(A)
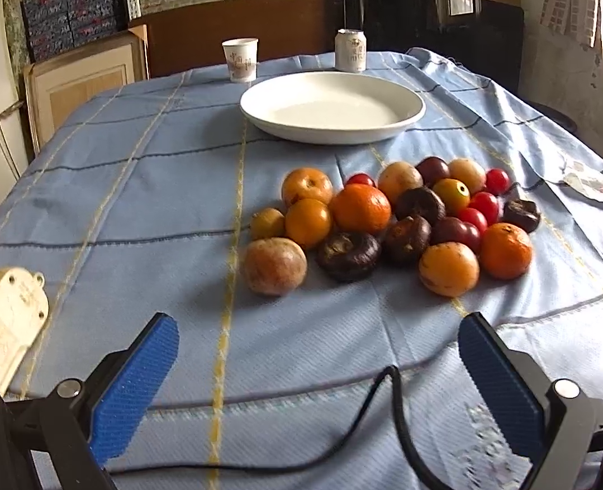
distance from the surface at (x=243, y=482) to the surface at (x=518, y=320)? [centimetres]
About 19.2 cm
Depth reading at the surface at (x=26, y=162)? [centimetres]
About 126.3 cm
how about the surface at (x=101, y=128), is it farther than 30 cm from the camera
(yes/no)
Yes
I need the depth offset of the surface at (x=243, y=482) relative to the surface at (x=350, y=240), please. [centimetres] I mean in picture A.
About -12.0 cm
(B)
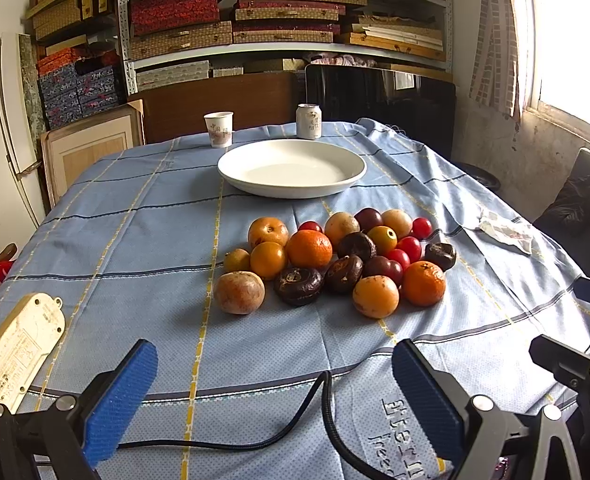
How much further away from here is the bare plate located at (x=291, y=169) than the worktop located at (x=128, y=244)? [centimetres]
About 19.1 cm
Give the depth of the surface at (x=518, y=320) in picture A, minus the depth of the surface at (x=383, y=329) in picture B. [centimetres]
-4.0 cm
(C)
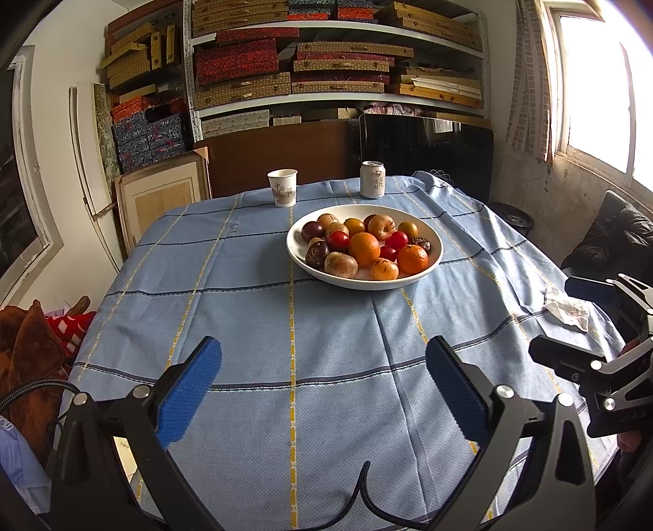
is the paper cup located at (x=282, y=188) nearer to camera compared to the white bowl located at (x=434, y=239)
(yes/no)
No
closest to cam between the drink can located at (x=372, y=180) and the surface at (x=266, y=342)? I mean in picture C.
The surface at (x=266, y=342)
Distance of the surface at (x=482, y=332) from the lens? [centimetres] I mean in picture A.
About 9.1 cm
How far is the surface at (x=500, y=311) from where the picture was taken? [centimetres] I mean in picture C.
About 28.0 cm
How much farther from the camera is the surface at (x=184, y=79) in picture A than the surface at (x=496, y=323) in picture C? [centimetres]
41.8 cm
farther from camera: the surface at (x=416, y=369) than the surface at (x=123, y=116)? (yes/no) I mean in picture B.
No
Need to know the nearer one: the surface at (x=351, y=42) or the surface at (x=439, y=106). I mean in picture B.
The surface at (x=351, y=42)
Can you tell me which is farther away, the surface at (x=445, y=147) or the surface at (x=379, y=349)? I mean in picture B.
The surface at (x=445, y=147)
